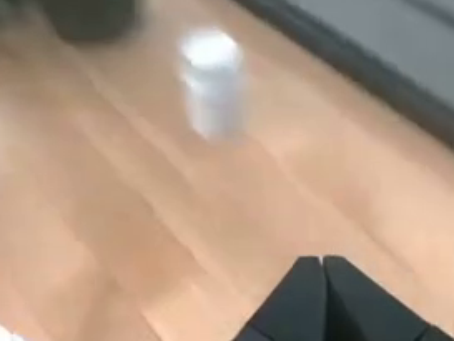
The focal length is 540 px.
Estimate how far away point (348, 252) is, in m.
0.350
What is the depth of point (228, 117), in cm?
38.4
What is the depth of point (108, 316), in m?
0.321
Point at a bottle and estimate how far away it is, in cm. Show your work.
Pixel: (212, 59)
Opposite edges: (209, 28), (215, 138)
Size in the image = √((215 - 209)² + (138 - 28)²) = 110 px
True size ≈ 7.7 cm
Distance = focal length × true size / size in the image = 540 × 7.7 / 110 = 37.8 cm
